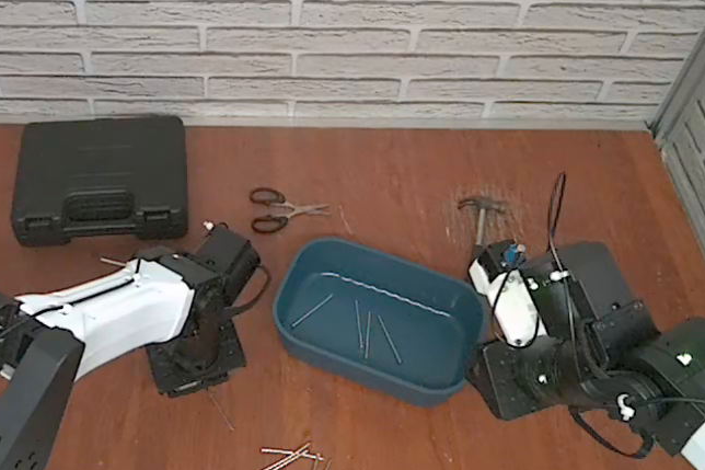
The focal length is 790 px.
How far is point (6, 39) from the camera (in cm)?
115.9
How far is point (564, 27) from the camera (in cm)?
113.4
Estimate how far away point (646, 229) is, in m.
1.11
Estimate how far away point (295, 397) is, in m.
0.95
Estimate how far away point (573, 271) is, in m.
0.58
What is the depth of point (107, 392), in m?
0.95
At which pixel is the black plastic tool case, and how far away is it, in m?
(116, 174), 1.106 m
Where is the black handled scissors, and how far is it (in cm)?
(269, 196), 114.1 cm
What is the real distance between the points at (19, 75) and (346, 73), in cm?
49.8
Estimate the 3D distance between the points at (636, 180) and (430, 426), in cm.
52.6
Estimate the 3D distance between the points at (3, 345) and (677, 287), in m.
0.89
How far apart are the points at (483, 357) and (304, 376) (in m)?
0.32
